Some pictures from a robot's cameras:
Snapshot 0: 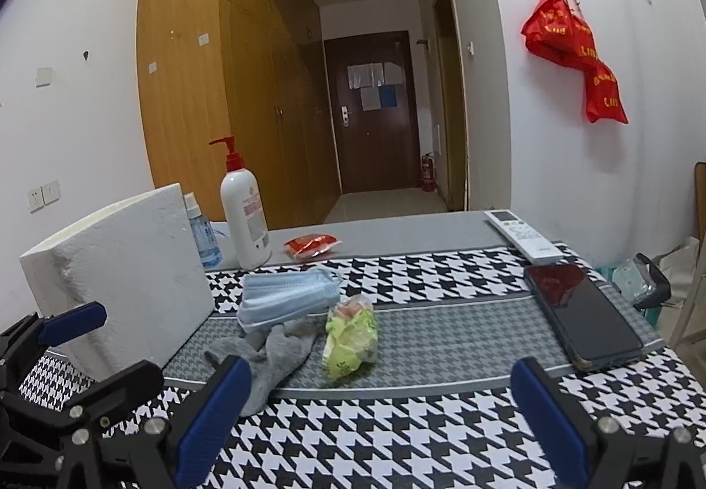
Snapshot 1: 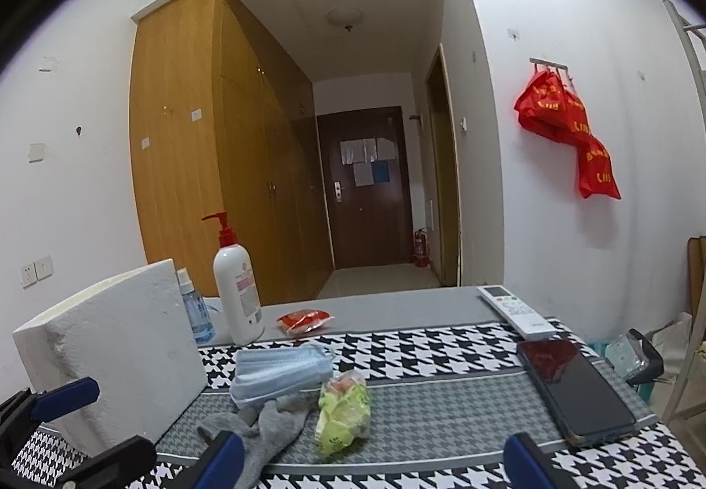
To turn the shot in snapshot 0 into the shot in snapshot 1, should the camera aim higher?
Yes.

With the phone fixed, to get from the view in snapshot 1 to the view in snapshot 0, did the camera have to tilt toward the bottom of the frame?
Yes.

